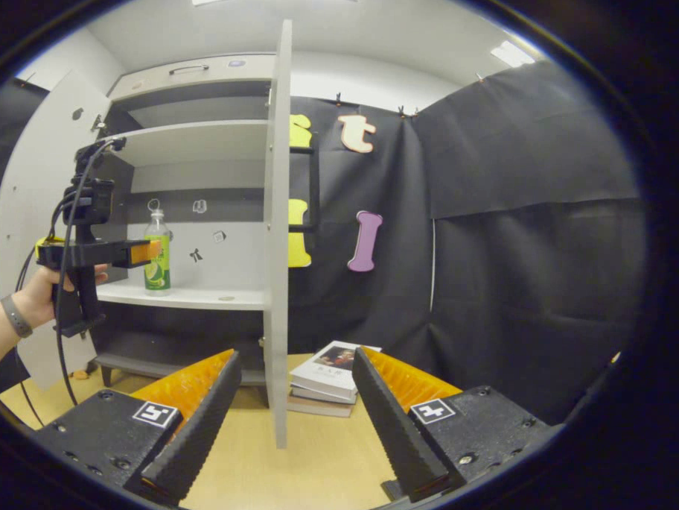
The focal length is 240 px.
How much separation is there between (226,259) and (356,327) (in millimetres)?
707

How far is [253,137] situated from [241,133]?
34 mm

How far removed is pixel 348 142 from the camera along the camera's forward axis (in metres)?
1.021

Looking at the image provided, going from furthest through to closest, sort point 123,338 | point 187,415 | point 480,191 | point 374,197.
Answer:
1. point 374,197
2. point 480,191
3. point 123,338
4. point 187,415

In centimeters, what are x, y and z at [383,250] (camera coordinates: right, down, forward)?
(20.4, -2.5, 107.4)

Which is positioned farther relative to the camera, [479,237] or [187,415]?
[479,237]

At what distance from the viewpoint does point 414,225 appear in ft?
3.551

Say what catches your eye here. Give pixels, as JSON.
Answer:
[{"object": "table", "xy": [302, 463]}]

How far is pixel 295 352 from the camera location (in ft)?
3.251

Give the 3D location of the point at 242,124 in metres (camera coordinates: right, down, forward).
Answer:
(-0.198, -0.333, 0.425)

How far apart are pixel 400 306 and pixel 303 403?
0.681 meters

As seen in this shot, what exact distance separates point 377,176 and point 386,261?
0.441 metres

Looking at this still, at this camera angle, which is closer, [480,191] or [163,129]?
[163,129]

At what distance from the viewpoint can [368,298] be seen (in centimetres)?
106.6

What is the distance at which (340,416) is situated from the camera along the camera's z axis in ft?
1.765

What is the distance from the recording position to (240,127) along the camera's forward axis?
1.422ft

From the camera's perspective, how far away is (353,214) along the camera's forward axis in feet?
3.337

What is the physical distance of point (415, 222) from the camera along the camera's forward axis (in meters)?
1.083
